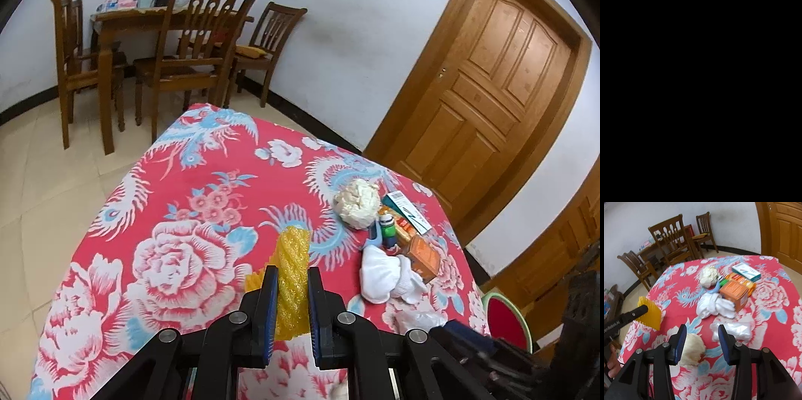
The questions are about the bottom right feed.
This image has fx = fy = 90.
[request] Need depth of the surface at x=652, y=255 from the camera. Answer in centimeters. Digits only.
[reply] 179.2
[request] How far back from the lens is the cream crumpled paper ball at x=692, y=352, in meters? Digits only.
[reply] 0.142
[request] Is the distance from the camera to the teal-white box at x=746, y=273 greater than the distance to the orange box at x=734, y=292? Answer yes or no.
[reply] Yes
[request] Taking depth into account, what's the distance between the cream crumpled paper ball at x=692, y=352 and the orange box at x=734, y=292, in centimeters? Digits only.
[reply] 13.8
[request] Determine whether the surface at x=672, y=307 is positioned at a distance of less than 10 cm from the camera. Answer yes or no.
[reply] No
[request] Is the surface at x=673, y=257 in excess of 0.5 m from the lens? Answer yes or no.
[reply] Yes
